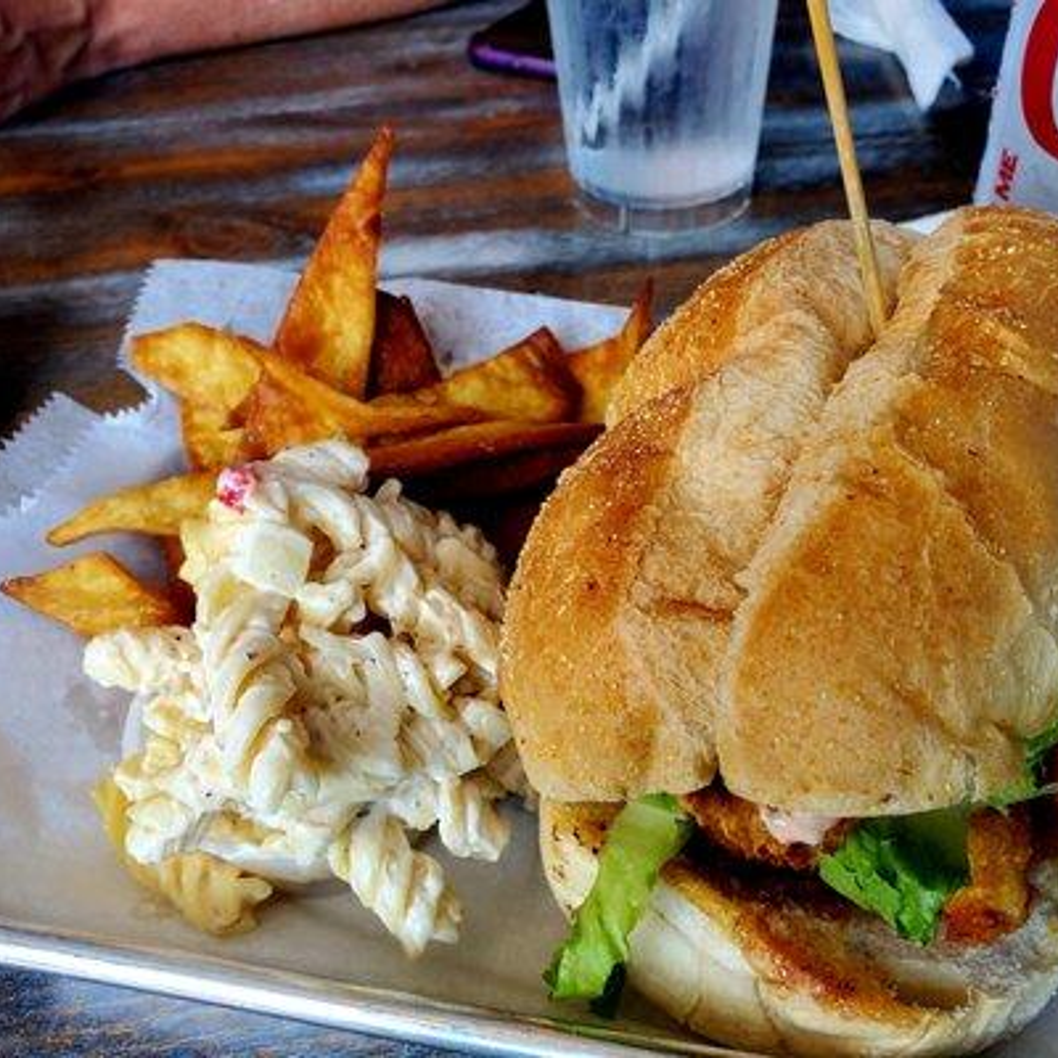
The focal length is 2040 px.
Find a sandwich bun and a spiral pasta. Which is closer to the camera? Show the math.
Sandwich bun: pixel (845, 527), depth: about 33.9 cm
Spiral pasta: pixel (318, 702), depth: about 39.0 cm
Depths: 33.9 < 39.0
Closer: sandwich bun
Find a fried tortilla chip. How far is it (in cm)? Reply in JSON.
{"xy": [342, 284], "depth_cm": 44.7}
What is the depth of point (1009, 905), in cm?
36.1
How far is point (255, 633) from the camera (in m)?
0.39
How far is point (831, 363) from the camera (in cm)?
37.8
